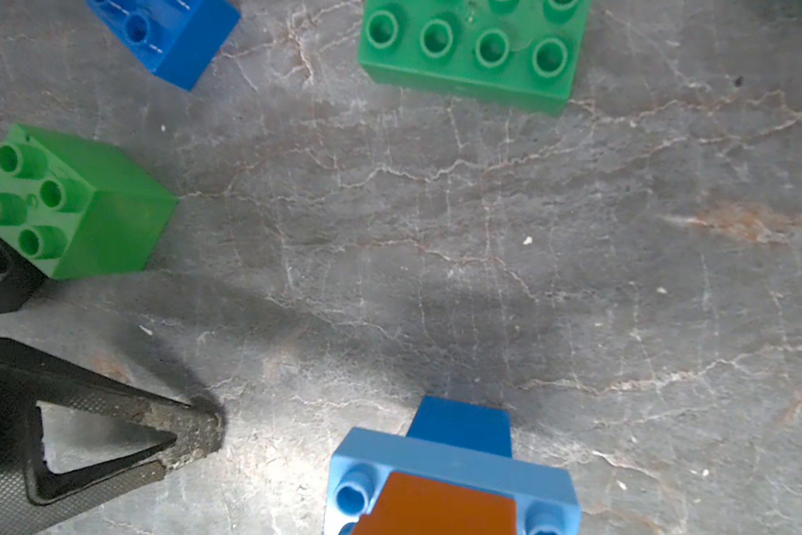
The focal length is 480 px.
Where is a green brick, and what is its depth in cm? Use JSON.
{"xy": [472, 27], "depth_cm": 13.7}
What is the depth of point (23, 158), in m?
0.139
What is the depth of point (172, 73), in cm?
16.0
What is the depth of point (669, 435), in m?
0.167
